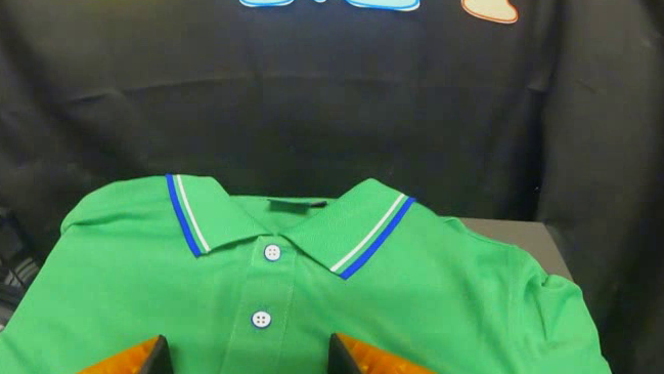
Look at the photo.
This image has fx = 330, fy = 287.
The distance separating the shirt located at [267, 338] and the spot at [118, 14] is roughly 744 millimeters.
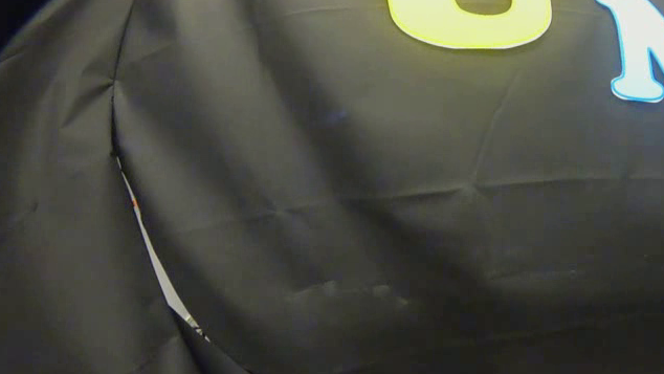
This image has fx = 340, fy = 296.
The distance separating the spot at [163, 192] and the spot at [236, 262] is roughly 200 millimeters.
